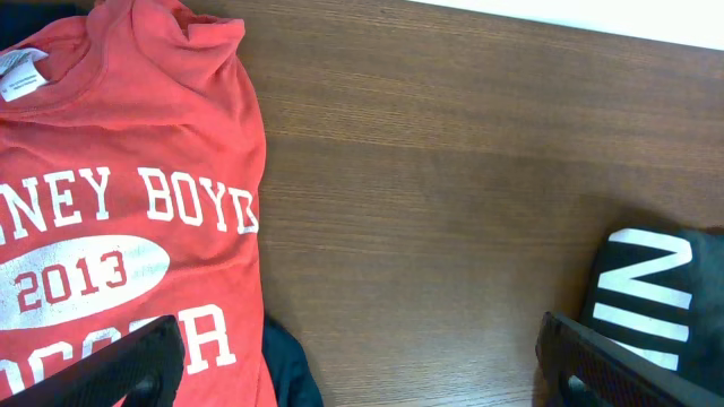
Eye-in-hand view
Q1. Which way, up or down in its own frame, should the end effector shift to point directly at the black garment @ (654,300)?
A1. down

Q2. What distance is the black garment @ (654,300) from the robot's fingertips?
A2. 36.8 cm

